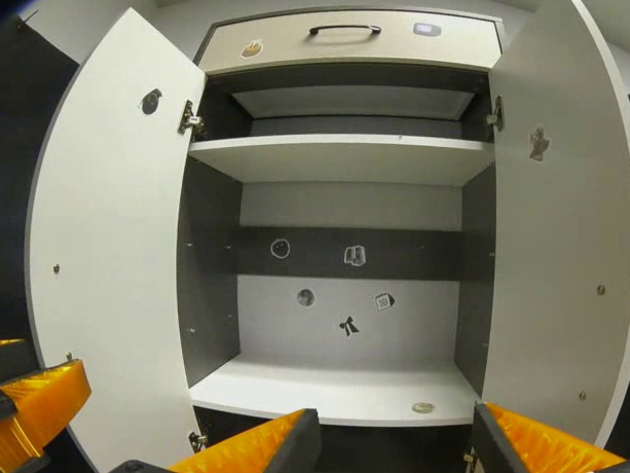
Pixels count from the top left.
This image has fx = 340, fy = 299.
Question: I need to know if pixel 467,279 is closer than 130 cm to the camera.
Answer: Yes

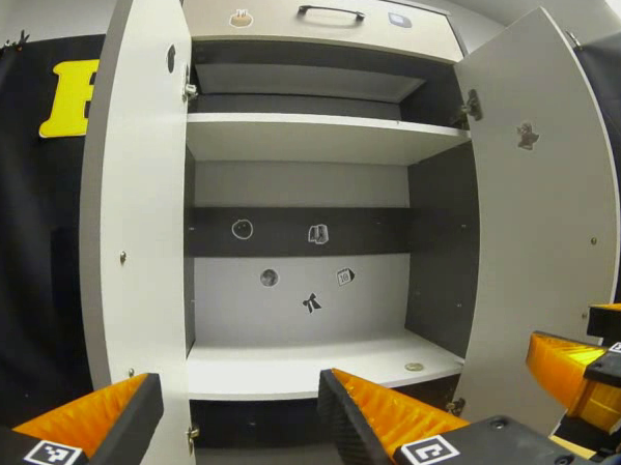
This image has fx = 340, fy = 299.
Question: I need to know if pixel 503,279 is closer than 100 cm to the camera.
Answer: Yes

